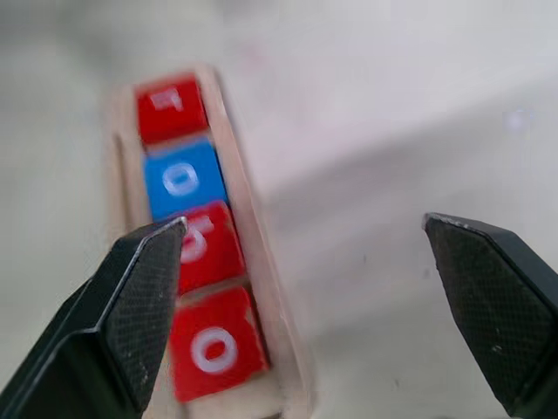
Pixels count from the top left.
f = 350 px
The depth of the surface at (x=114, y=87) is 7.0 inches.
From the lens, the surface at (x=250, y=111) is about 6.5 inches away.
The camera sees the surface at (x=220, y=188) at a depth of 5.5 inches.
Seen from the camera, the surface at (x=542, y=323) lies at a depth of 2.3 inches.
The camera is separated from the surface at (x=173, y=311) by 3.5 inches.
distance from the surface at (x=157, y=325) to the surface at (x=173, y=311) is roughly 0.5 inches
